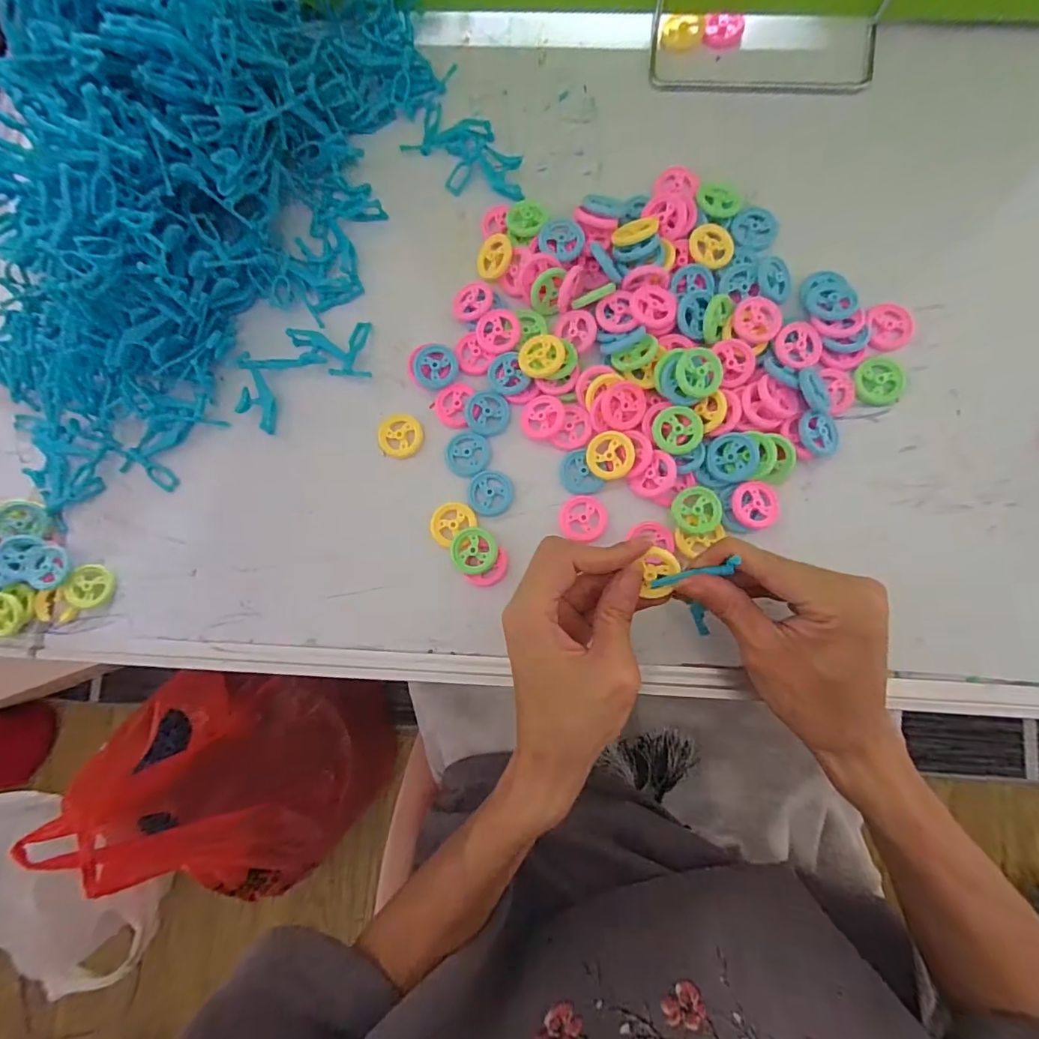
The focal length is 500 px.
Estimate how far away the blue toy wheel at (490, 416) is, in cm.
32.6
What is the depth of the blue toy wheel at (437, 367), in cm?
33.2
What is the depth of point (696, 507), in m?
0.302
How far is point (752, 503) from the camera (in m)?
0.298
